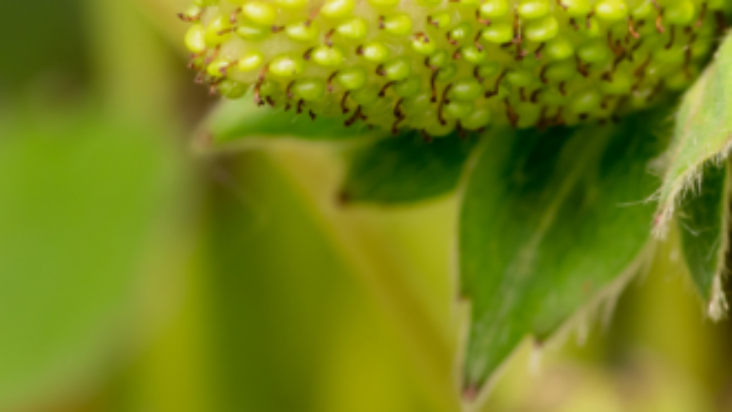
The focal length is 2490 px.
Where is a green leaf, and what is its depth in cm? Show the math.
Position in the image: (550, 230)
Opposite edges: (461, 388), (657, 105)
Size in pixels = √((657 - 461)² + (388 - 105)²) = 344 px
Physical size ≈ 1.3 cm
Depth = focal length × physical size / size in pixels = 2490 × 1.3 / 344 = 9.4 cm
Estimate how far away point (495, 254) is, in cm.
9.2
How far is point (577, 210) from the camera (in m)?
0.09
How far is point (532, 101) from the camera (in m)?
0.09
